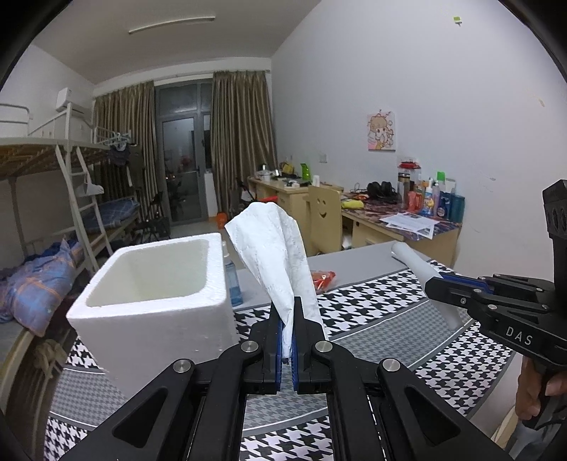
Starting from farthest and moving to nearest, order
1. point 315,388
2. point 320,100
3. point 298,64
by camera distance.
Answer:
point 298,64, point 320,100, point 315,388

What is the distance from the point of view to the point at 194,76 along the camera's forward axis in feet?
8.920

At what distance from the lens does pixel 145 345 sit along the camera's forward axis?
0.494 ft

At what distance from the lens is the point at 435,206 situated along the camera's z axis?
1.008 meters

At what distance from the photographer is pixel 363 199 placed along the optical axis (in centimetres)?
135.1

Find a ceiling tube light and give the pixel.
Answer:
(189, 20)

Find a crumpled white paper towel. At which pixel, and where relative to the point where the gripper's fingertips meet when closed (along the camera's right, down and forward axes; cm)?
(273, 248), offset (-0.7, -3.4, -1.0)

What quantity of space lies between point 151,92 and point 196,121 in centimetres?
105.8

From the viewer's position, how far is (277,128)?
3.363 metres

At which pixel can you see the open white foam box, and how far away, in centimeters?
(149, 283), 28.5 centimeters

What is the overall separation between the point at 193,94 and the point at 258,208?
13.789 feet

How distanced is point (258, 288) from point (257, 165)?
3.556 m

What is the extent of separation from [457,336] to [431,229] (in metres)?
0.664

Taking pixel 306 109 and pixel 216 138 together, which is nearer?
pixel 306 109

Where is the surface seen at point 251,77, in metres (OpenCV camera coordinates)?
(-0.603, -3.043, 3.020)

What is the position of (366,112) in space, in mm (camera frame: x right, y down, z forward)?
(660, -1087, 1436)

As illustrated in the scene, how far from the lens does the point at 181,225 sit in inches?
144.39

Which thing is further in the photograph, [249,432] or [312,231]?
[312,231]

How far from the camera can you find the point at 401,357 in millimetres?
264

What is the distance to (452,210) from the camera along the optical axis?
0.935m
